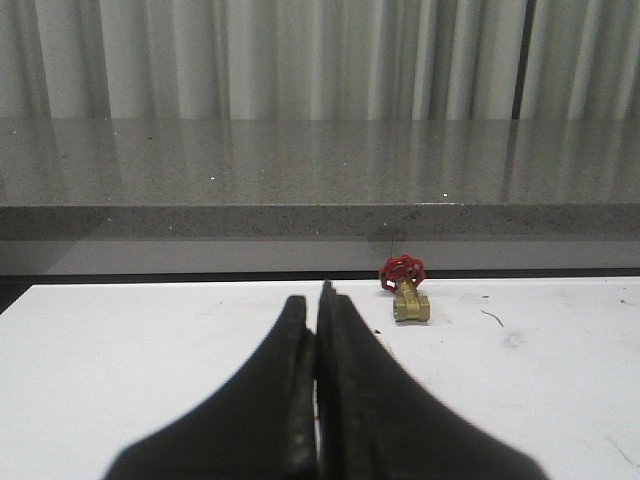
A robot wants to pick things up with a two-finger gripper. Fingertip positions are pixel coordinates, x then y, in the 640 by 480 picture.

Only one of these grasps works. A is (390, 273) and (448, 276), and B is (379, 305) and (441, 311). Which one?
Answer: B

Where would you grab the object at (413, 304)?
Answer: [[386, 291], [438, 300]]

